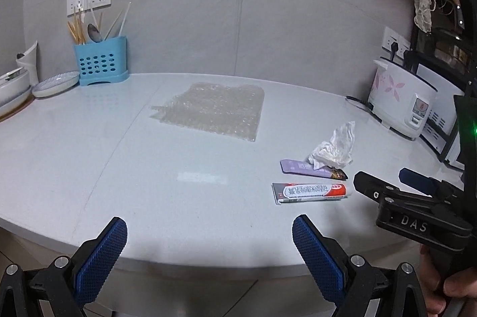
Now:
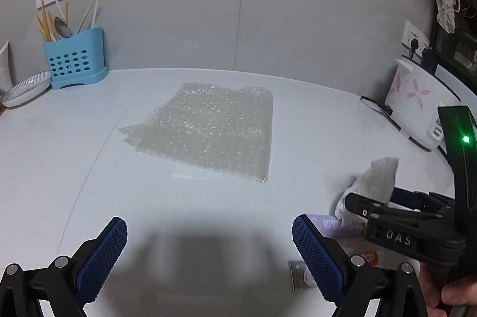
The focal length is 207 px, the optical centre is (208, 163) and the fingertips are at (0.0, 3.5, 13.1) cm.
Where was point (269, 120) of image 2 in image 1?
[260, 106]
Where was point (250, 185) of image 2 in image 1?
[244, 143]
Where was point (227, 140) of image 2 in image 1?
[226, 117]
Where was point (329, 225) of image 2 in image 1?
[302, 167]
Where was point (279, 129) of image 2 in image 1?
[267, 113]
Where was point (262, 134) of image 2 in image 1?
[254, 115]
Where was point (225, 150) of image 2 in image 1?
[225, 123]
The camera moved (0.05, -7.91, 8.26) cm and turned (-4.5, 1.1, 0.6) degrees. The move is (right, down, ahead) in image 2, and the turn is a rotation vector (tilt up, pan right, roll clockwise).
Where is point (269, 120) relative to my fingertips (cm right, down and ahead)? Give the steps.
Match in image 1: (260, 106)
Lens distortion: too large to triangulate
Depth ~ 31.4 cm
Right of the camera ~ 9.6 cm
Down from the camera ~ -6.9 cm
From the fingertips = (right, down, depth) - fingertips = (9.6, -6.9, 31.4) - (0.0, 3.5, 13.1) = (9.6, -10.4, 18.3) cm
Between the fingers? no
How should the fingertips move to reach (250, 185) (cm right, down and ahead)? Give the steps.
Match in image 1: (244, 143)
Lens distortion: small
Without the rotation = (244, 143) rotated by (4.5, -1.1, -0.6) degrees = (240, 126)
Shift in y = 126 - 185 = -59 px
Pixels from centre = 126 - 163 = -37 px
Depth = (focal length * move down - pixels from centre * move ahead) / shift = (207 * (-7.91) - (-37) * 8.26) / (-59) = (-1637.37 - (-305.62)) / (-59) = -1331.75 / (-59) = 22.6 cm
Right of the camera = (x - centre x) * depth / focal length = (250 - 208) * 22.6 / 207 = 4.6 cm
Down from the camera = (y - centre y) * depth / focal length = (185 - 163) * 22.6 / 207 = 2.4 cm
From the fingertips = (right, down, depth) - fingertips = (4.6, 2.4, 22.6) - (0.0, 3.5, 13.1) = (4.6, -1.1, 9.5) cm
Between the fingers? no
